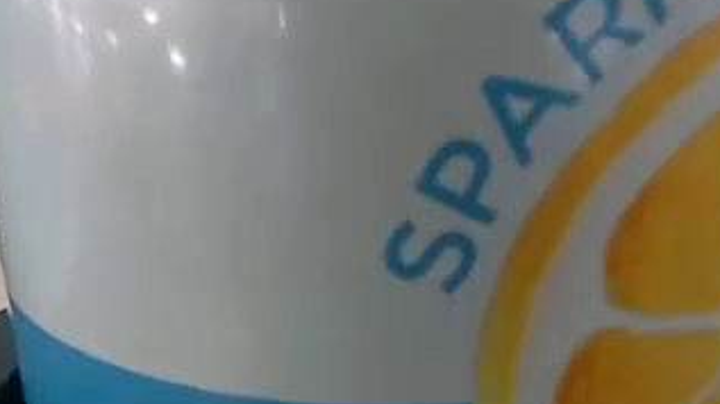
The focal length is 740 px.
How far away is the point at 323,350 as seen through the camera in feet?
0.175

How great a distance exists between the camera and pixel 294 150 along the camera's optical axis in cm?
4.9

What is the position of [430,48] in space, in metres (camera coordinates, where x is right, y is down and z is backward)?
(0.004, -0.010, -0.048)

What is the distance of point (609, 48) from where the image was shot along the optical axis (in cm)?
5.1

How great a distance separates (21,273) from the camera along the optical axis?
0.201ft

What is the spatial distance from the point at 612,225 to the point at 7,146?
47 mm

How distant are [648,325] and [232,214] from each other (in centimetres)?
3.3

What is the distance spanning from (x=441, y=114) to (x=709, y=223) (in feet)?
0.076

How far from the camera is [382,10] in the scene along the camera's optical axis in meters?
0.047

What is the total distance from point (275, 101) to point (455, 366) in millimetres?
23

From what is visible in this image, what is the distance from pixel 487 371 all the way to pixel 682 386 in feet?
0.057

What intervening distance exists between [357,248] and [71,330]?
0.025 metres

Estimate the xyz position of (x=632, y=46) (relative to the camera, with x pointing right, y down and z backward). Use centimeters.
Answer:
(1.8, -1.1, -5.1)

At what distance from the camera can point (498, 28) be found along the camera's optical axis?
0.159ft

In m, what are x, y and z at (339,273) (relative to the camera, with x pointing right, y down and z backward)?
(-0.002, 0.005, -0.052)

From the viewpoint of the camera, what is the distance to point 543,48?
5.0 centimetres

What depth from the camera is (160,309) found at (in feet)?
0.178

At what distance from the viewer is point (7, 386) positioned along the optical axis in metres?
0.067
